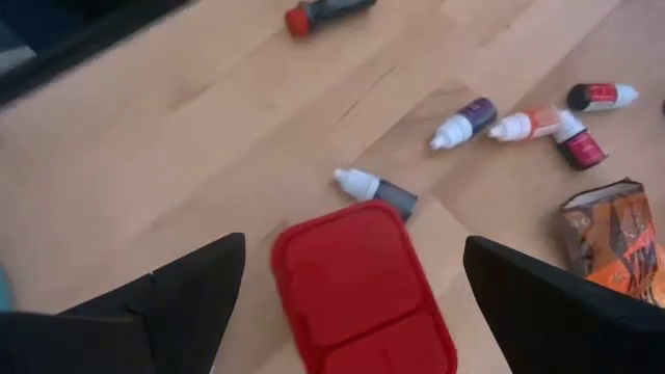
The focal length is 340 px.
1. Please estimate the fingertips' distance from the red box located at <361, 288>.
13 mm
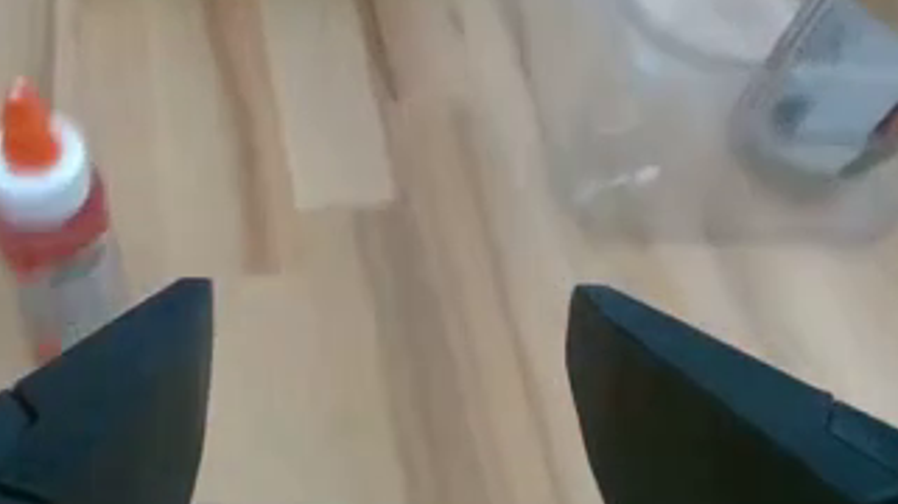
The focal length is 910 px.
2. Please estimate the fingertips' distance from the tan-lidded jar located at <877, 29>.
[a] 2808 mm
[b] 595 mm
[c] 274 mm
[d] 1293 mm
[c]
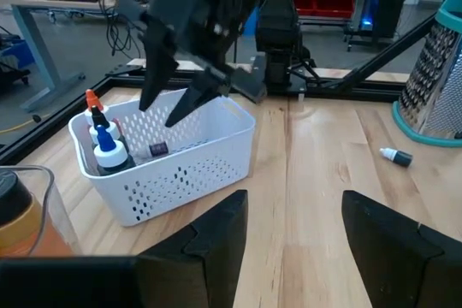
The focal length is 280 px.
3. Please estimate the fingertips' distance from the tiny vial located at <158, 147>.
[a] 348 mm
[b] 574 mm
[a]
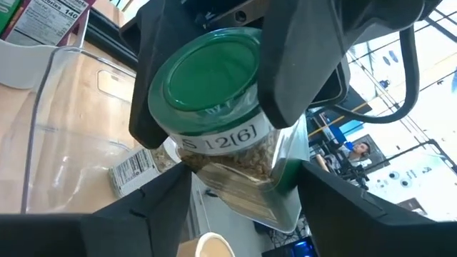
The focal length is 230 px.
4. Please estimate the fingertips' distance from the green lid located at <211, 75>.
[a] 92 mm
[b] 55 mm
[b]
